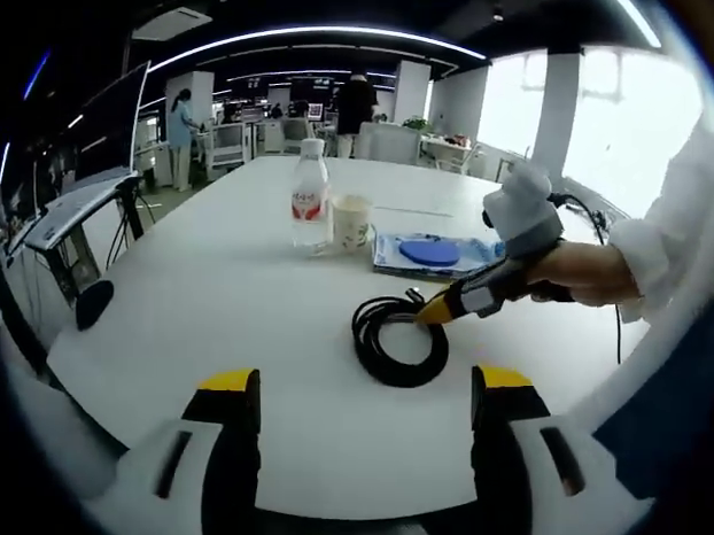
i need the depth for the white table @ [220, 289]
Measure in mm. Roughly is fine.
297 mm
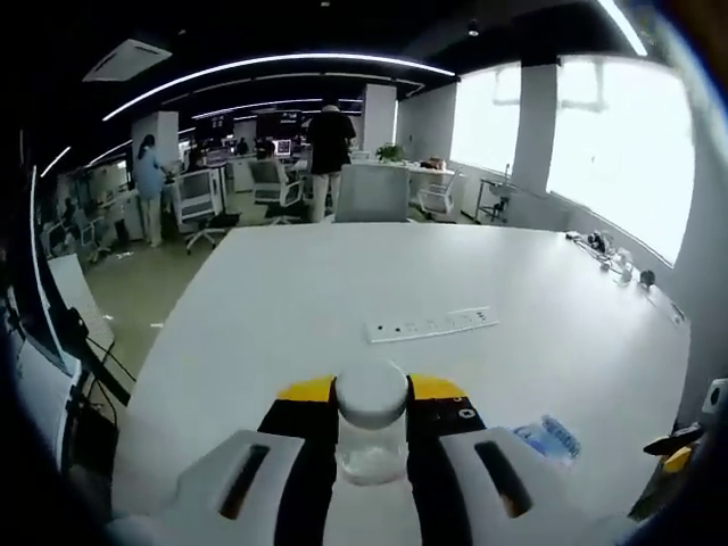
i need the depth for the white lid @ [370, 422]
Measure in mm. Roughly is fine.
89 mm
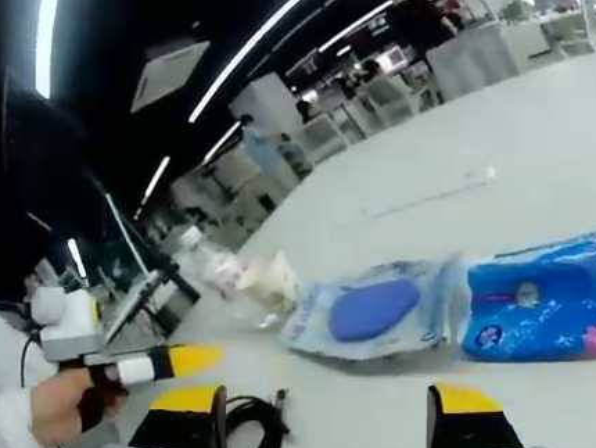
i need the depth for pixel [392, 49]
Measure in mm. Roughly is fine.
2834 mm
